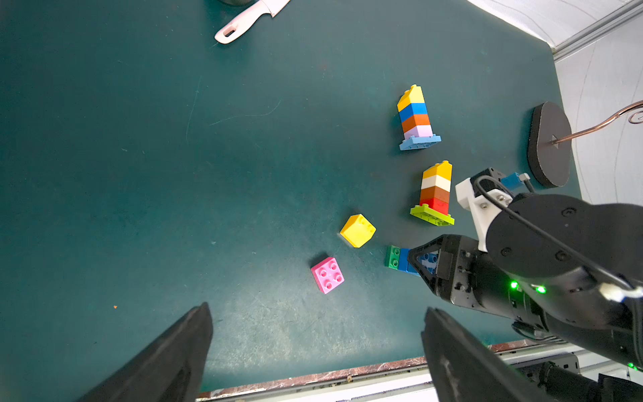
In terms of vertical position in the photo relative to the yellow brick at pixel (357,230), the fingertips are further down.
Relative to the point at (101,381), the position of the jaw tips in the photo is higher.
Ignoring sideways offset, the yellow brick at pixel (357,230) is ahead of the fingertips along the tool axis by 7.5 in.
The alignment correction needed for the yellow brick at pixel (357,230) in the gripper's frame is 2.1 in to the right and 3.5 in down.
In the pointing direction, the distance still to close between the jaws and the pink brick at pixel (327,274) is 5.9 in.
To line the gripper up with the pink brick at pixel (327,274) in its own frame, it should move 0.4 in to the right and 4.9 in down.
